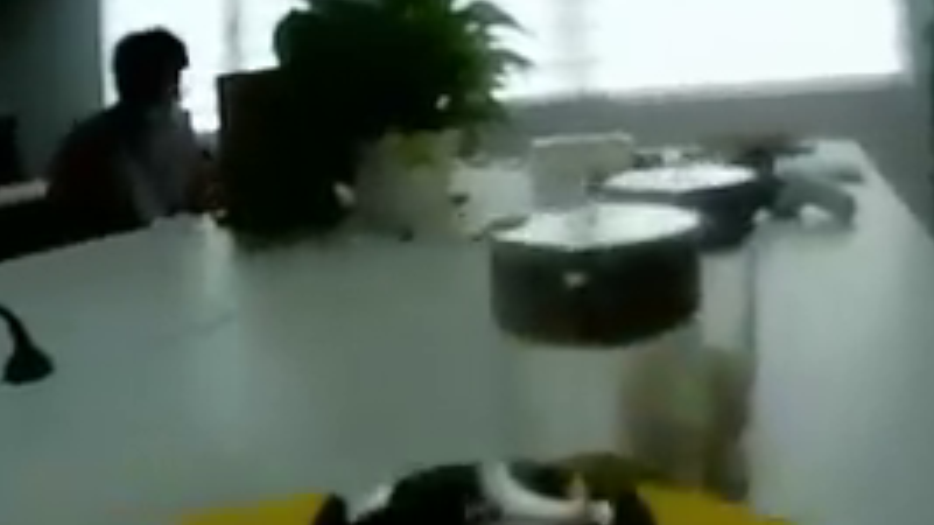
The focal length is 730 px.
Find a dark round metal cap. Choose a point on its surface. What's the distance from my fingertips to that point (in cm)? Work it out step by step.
Where the fingertips would meet: pixel (474, 462), depth ≈ 12.4 cm
Dark round metal cap: pixel (603, 274), depth ≈ 16.5 cm
Forward = object depth − fingertip depth = 16.5 − 12.4 = 4.1 cm
Right of the fingertips ≈ 2.9 cm
Down from the fingertips ≈ -2.9 cm
Total distance = √(forward² + right² + down²) = √(4.1² + 2.9² + (-2.9)²) = 5.8 cm
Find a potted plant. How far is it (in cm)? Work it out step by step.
Location: (393, 71)
Edge pixels: (308, 141), (523, 57)
Size in the image = √((523 − 308)² + (141 − 57)²) = 231 px
True size ≈ 34.5 cm
Depth = focal length × true size / size in the image = 730 × 34.5 / 231 = 109.0 cm
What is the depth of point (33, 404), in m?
0.378
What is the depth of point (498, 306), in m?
0.181
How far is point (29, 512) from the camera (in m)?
0.251
